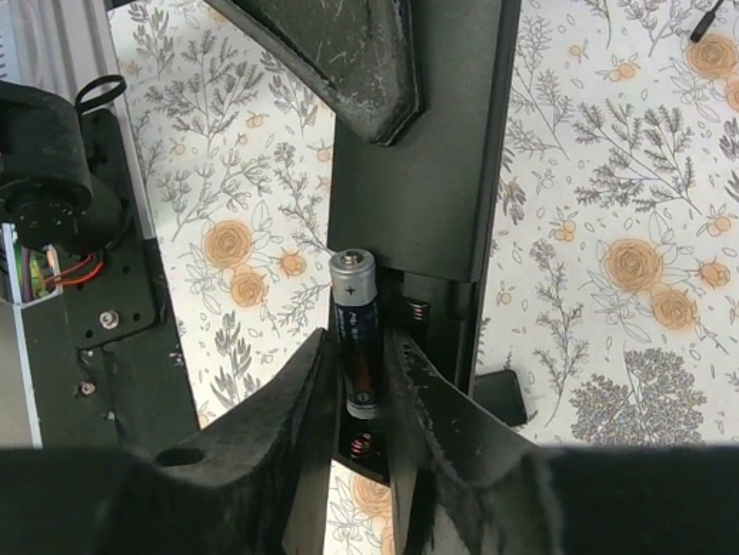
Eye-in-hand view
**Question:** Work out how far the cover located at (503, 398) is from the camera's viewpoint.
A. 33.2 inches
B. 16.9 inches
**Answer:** B.

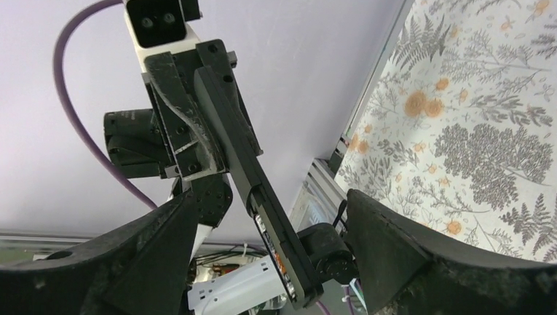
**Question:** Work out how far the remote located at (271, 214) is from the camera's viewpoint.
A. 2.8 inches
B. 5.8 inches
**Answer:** B.

